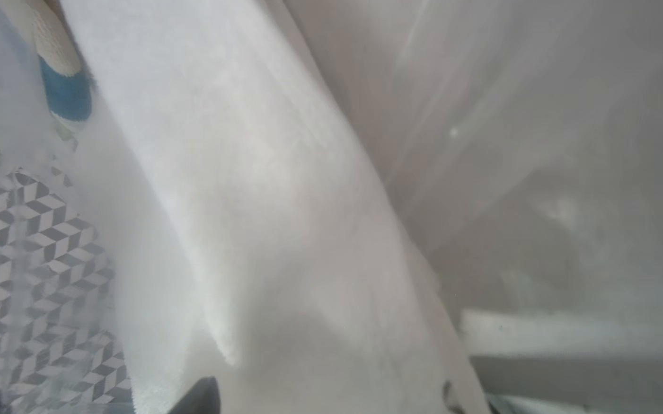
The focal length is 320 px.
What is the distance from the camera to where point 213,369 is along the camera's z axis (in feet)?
0.378

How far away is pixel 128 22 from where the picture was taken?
0.280ft

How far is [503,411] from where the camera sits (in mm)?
95

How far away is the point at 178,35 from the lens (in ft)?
0.241

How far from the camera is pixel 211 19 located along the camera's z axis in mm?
66
